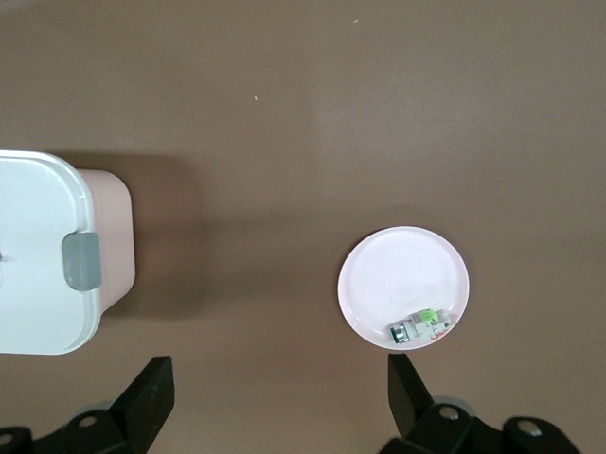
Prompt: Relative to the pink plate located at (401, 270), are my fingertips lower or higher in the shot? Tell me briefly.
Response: The fingertips are lower in the shot.

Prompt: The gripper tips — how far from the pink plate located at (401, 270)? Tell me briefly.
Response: roughly 39.6 centimetres

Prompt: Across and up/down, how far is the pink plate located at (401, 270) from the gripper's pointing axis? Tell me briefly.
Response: Shift 15.4 centimetres right and 4.3 centimetres down.

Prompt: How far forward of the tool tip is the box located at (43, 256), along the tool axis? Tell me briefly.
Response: About 24.7 centimetres along the axis.

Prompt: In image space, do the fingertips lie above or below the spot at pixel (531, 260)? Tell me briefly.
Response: The fingertips appear below the spot at pixel (531, 260) in the picture.

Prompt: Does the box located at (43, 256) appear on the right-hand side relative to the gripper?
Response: No

